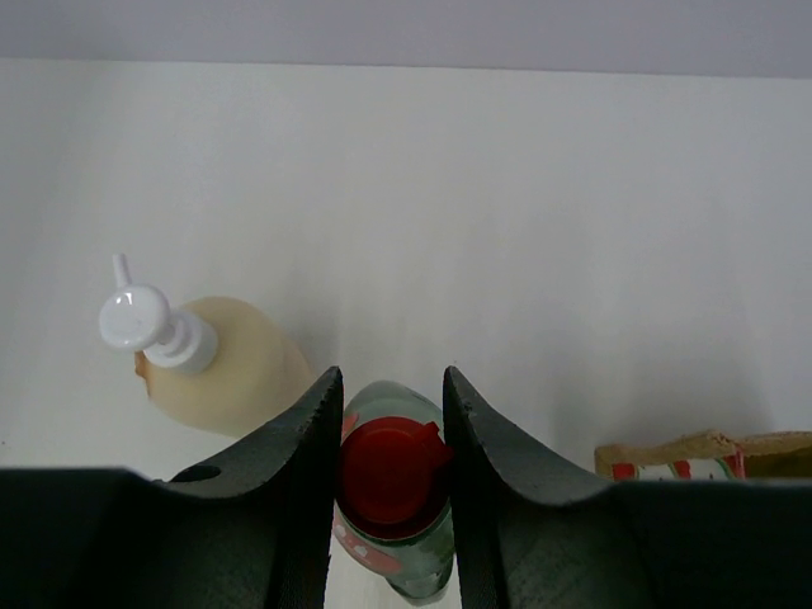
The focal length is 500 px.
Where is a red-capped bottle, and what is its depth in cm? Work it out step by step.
Pixel: (393, 527)
Edges: (338, 493), (448, 493)
Span in pixels = 448 - 338 = 110 px
Real span ≈ 2.6 cm
Depth = focal length × real span / span in pixels = 500 × 2.6 / 110 = 11.8 cm
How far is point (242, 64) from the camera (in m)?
0.495
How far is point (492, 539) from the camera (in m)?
0.072
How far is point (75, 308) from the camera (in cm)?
41.5
